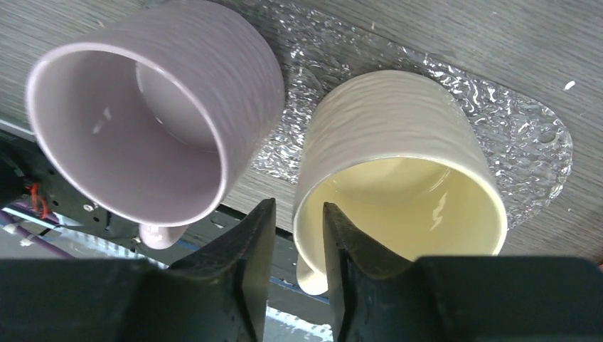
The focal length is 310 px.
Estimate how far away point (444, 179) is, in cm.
19.2
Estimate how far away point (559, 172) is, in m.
0.197
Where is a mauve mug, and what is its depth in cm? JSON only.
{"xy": [156, 95], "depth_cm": 21.5}
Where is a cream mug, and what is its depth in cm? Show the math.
Position in the image: (407, 119)
Endpoints: (295, 194), (482, 152)
Span in the image = √((482 − 295)² + (194 − 152)²) = 192 px
Physical span ≈ 8.0 cm
Distance = focal length × physical span / span in the image = 310 × 8.0 / 192 = 12.9 cm
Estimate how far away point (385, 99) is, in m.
0.144
